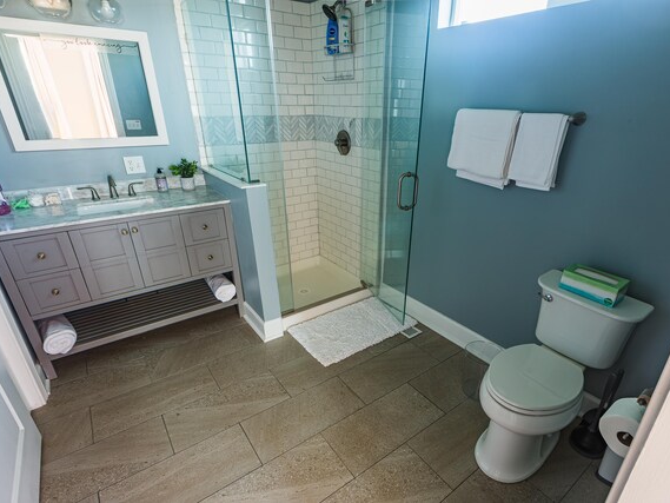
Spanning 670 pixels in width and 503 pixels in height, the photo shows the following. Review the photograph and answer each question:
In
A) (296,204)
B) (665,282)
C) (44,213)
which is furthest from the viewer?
(296,204)

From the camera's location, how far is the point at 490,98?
71.3 inches

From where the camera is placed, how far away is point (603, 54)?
4.60 feet

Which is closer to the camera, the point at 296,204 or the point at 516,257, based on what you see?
the point at 516,257

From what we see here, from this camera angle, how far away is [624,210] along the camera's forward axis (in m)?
1.48

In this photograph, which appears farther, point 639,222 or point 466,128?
point 466,128

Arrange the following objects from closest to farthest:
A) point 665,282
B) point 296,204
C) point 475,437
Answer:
point 665,282
point 475,437
point 296,204

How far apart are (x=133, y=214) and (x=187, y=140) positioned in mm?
817

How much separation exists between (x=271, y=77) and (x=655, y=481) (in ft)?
7.17

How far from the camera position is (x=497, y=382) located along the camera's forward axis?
1477 mm

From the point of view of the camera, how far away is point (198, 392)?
2.02 metres

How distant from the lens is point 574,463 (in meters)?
1.60

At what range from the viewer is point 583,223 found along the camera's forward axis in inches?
63.6

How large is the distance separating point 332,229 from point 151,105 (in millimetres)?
1724

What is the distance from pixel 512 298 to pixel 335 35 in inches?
84.5

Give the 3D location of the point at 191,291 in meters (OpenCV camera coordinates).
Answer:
(-1.06, 0.30, 2.65)

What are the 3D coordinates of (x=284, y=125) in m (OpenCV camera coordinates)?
(-0.43, -1.07, 3.02)

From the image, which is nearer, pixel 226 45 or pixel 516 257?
pixel 516 257

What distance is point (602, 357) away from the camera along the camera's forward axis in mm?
1528

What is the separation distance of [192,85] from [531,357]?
8.78ft

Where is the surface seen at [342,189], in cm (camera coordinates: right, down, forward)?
(6, -54, 309)

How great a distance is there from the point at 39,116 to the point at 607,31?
2.90 metres

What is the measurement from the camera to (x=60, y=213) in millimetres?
2061
